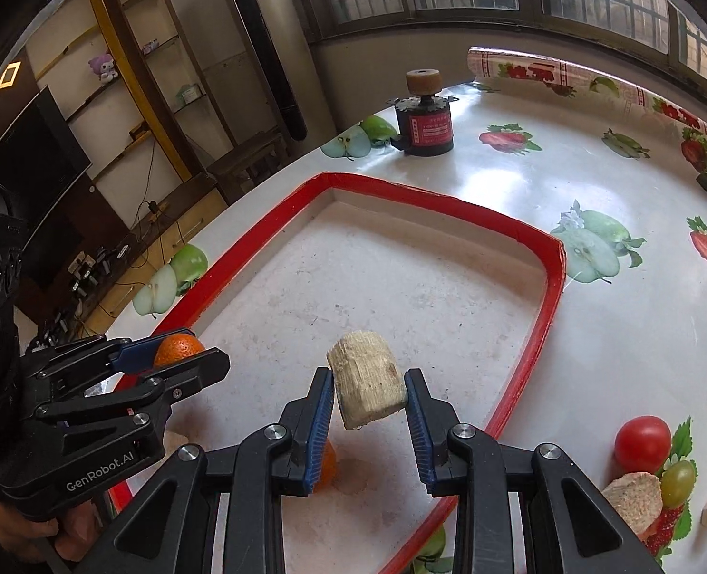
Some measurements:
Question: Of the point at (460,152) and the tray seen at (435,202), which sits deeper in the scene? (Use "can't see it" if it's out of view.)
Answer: The point at (460,152).

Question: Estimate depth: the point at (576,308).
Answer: 0.14 m.

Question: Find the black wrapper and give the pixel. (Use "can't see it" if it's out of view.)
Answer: can't see it

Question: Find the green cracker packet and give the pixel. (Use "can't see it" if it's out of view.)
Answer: can't see it

